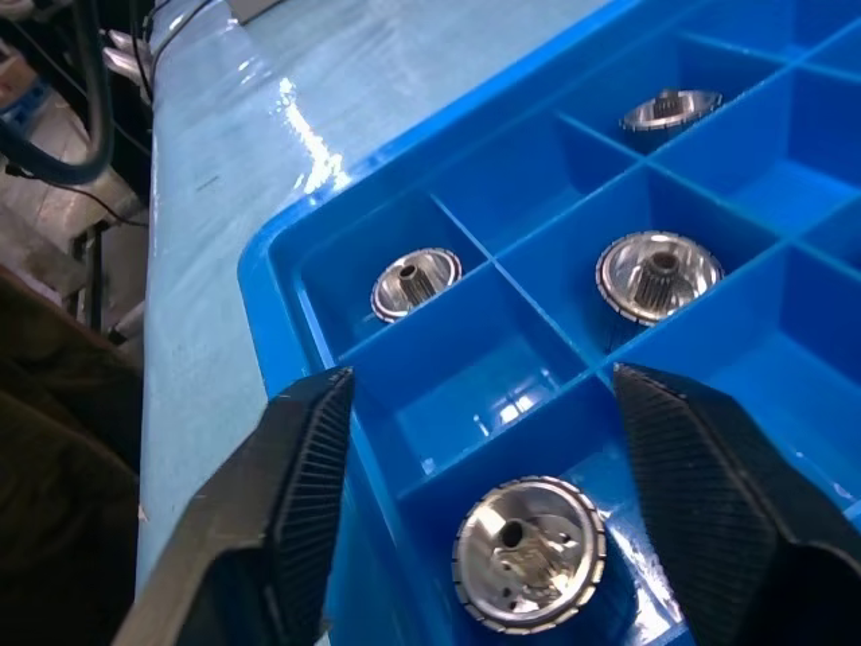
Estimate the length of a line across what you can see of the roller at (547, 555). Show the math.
Physical span ≈ 3.3 cm
Opposite edges: (454, 555), (606, 555)
Apparent span = 606 - 454 = 152 px
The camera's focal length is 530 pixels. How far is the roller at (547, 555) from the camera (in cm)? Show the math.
Depth = focal length · physical span / apparent span = 530 · 3.3 / 152 = 11.5 cm
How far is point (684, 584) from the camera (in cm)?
7.5
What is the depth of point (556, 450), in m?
0.138
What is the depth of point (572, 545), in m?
0.117
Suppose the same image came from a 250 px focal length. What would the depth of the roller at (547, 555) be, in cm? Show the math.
Depth = focal length · physical span / apparent span = 250 · 3.3 / 152 = 5.4 cm
